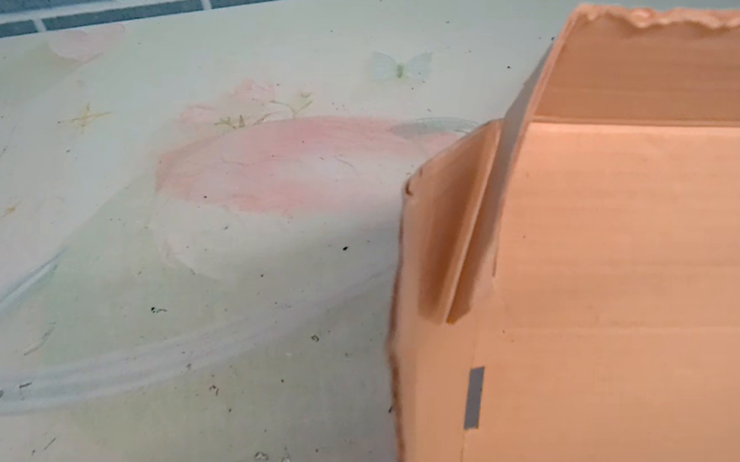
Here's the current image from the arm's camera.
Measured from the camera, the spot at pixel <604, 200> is 5.8 inches away.
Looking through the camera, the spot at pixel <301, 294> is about 10.1 inches away.
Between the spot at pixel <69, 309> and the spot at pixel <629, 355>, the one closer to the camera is the spot at pixel <629, 355>.
